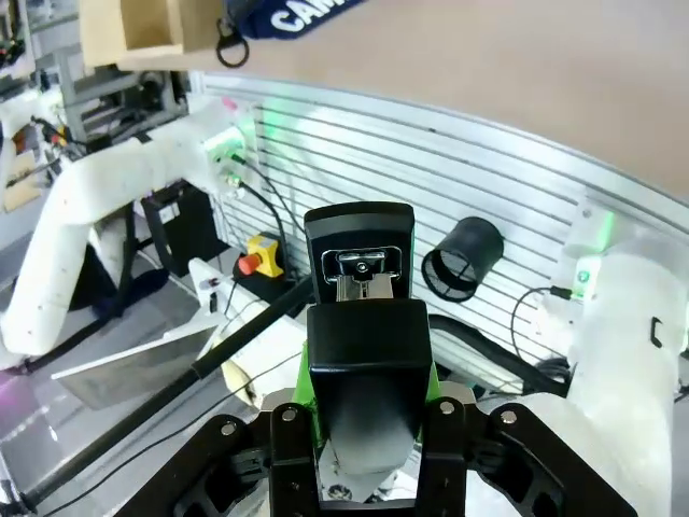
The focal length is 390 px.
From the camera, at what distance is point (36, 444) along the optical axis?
7.734 feet

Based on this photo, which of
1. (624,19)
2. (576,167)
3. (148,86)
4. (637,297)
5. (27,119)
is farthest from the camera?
(148,86)

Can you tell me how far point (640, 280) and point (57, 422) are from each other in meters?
3.795

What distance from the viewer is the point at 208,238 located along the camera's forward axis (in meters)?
2.192

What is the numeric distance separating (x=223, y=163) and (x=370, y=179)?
1.037 ft

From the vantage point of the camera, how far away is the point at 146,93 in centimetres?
191.8

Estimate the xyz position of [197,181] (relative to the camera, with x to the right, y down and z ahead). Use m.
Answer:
(-0.302, -0.174, 0.756)

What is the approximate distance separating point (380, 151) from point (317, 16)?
263 millimetres

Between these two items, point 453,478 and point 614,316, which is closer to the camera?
point 453,478

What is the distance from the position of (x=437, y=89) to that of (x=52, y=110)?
209.7cm

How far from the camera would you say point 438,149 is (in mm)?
516

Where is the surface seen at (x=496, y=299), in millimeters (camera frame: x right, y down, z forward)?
(233, 51, 575)

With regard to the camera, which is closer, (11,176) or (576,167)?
(576,167)

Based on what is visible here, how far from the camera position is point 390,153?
57.0cm

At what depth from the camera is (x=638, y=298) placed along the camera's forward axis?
1.051ft

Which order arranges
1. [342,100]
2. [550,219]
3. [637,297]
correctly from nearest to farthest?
[637,297] → [550,219] → [342,100]

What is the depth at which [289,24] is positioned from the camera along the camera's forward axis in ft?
1.156

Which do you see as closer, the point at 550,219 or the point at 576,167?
the point at 576,167

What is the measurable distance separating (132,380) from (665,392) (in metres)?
0.857

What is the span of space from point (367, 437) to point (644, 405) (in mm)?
259

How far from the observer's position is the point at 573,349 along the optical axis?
0.411 metres

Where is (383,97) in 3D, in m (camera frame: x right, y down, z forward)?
(0.055, -0.242, 0.528)

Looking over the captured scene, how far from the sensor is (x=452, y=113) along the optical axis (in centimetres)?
47.7
